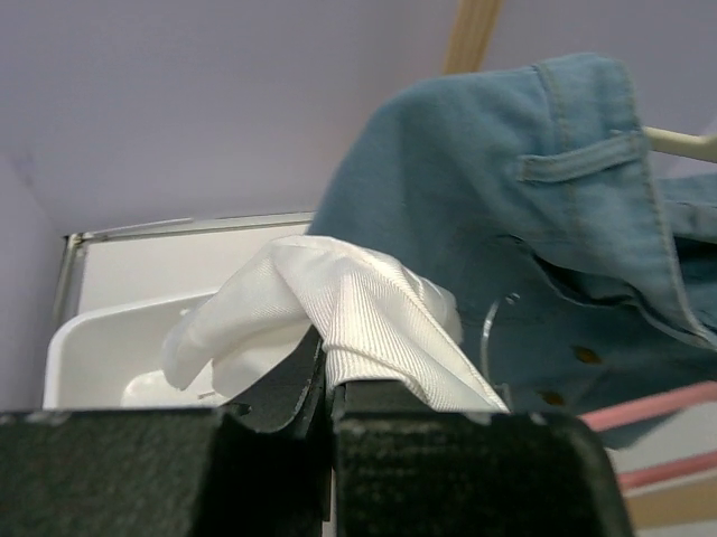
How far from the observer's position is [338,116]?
26.62 inches

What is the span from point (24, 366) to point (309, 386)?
682 millimetres

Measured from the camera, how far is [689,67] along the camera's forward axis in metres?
0.711

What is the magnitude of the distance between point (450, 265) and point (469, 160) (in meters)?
0.080

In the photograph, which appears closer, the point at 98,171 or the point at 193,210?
the point at 98,171

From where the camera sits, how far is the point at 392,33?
1.896ft

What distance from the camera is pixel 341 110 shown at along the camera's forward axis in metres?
0.667

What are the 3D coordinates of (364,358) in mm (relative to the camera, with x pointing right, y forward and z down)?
(2, 98, 19)

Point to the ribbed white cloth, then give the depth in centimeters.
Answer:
[360,326], 9.9 centimeters

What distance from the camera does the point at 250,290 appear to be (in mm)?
145

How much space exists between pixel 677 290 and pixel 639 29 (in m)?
0.613

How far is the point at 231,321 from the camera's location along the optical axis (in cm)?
14.9

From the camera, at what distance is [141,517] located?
0.029 m

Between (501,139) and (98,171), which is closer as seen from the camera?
(501,139)

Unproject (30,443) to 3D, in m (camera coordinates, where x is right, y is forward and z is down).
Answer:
(-0.024, 0.032, 0.012)

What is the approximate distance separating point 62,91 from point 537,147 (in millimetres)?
617

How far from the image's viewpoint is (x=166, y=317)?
1.697 feet

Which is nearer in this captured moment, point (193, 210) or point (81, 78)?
point (81, 78)
